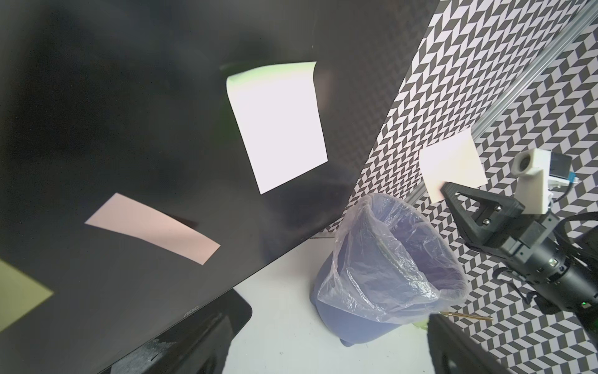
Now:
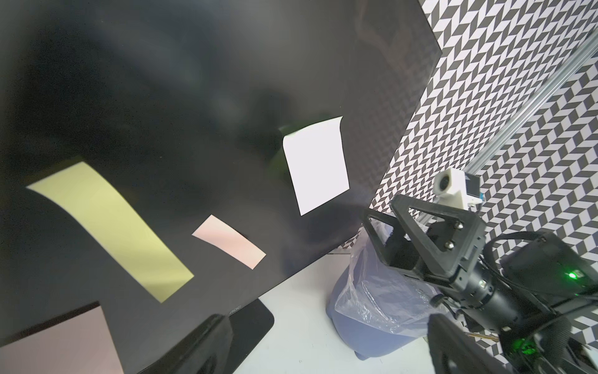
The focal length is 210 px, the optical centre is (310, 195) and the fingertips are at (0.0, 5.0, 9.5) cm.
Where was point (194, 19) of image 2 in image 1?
out of view
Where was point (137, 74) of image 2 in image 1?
out of view
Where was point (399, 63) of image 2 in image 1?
[390, 6]
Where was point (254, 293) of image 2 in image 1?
[214, 291]
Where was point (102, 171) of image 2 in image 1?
out of view
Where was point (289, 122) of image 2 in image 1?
[236, 59]
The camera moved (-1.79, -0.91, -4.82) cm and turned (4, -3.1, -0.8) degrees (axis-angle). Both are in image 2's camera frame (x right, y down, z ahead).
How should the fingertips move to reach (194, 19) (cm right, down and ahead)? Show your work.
Match in image 1: out of view, so can't triangulate
Depth ≈ 9.6 cm
Right of the camera ≈ -5.3 cm
Down from the camera ≈ -7.6 cm
From the fingertips = (right, down, depth) − fingertips = (-5.3, -7.6, 9.6) − (0.0, 5.0, 9.5) = (-5.3, -12.6, 0.1) cm
Would the fingertips close on that exact spot? no
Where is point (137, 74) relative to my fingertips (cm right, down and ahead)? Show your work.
Match in image 1: out of view, so can't triangulate
Depth ≈ 9.1 cm
Right of the camera ≈ -7.6 cm
Down from the camera ≈ -5.0 cm
From the fingertips = (right, down, depth) − fingertips = (-7.6, -5.0, 9.1) − (0.0, 5.0, 9.5) = (-7.6, -10.0, -0.4) cm
Would the fingertips close on that exact spot? no
